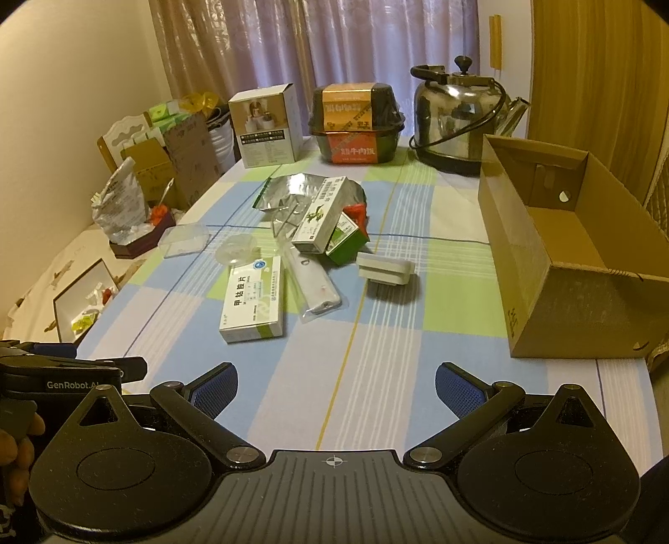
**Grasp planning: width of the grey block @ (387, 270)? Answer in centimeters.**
3.0 cm

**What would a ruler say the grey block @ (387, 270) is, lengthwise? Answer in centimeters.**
About 6.4 cm, I think.

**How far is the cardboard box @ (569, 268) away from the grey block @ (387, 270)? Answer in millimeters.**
approx 192 mm

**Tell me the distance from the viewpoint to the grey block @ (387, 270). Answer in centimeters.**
Close to 34.1 cm.

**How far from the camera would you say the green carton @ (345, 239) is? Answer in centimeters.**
That's 40.3 cm.

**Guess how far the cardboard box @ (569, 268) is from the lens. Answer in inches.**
The cardboard box @ (569, 268) sits about 7.8 in away.

